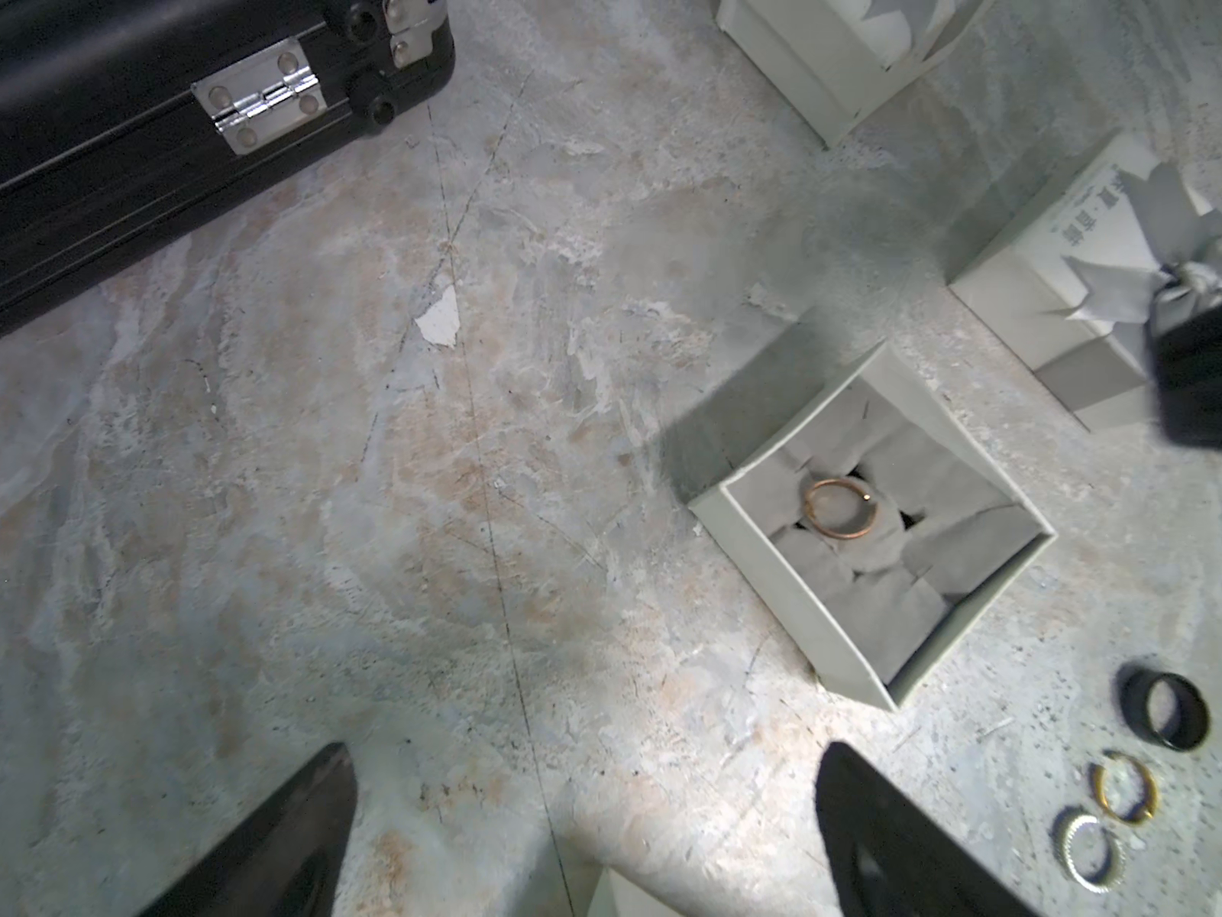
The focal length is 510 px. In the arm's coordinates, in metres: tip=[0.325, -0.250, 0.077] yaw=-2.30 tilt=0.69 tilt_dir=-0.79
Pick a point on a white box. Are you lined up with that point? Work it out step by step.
White box: pixel (847, 673)
Where the gripper would land if lowered straight down: (576, 688)
Gap right in the image: about 0.077 m
Gap up in the image: about 0.006 m
Image right, in the arm's axes = (cos(yaw), sin(yaw)) = (cos(-2.30), sin(-2.30)) = (-0.666, -0.746)
Image up, in the arm's axes = (-sin(yaw), cos(yaw)) = (0.746, -0.666)
Move = gap right * image right + gap up * image up = 0.077 * (-0.666, -0.746) + 0.006 * (0.746, -0.666) = (-0.047, -0.061) m
Goal = tip + move = (0.325, -0.250) + (-0.047, -0.061) = (0.278, -0.311) m
Distance to move = sqrt((-0.047)^2 + (-0.061)^2) = 0.077 m
Lined up (within 0.02 m)? 0.077 >= 0.02, so no
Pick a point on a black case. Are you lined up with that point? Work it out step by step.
Black case: pixel (47, 157)
Where the gripper would land if lowered straight down: (576, 688)
Gap right in the image: about -0.140 m
Gap up in the image: about 0.134 m
Image right, in the arm's axes = (cos(yaw), sin(yaw)) = (cos(-2.30), sin(-2.30)) = (-0.666, -0.746)
Image up, in the arm's axes = (-sin(yaw), cos(yaw)) = (0.746, -0.666)
Move = gap right * image right + gap up * image up = -0.140 * (-0.666, -0.746) + 0.134 * (0.746, -0.666) = (0.193, 0.015) m
Goal = tip + move = (0.325, -0.250) + (0.193, 0.015) = (0.518, -0.235) m
Distance to move = sqrt(0.193^2 + 0.015^2) = 0.194 m
Lined up (within 0.02 m)? 0.194 >= 0.02, so no
